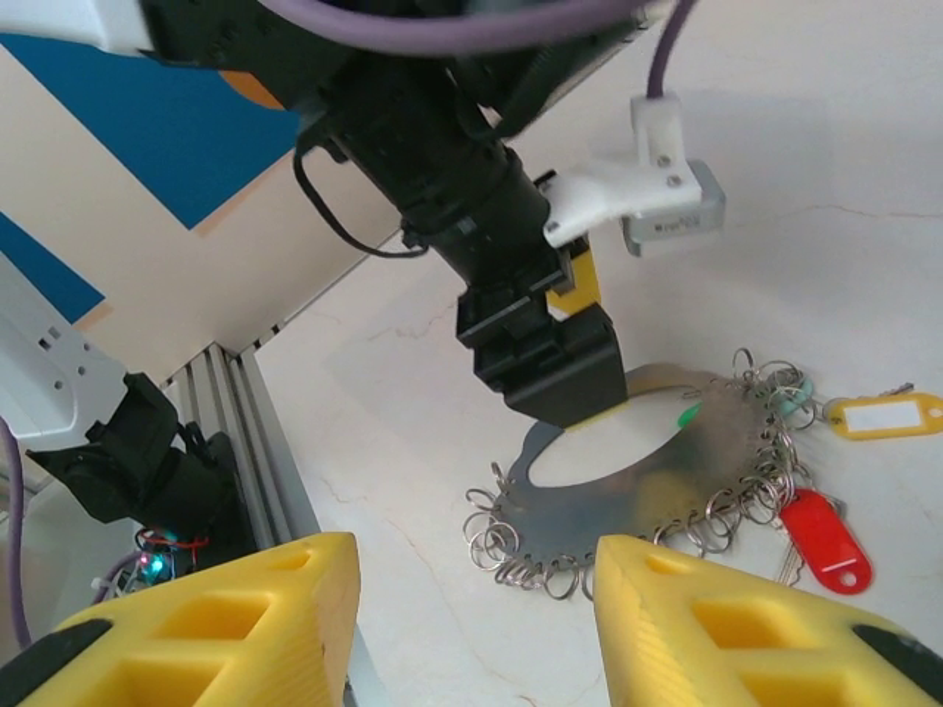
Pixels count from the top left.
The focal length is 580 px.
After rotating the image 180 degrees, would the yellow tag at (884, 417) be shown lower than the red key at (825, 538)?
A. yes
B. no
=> A
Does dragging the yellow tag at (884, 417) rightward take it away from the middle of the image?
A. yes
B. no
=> A
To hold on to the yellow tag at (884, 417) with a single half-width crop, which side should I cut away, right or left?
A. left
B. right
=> A
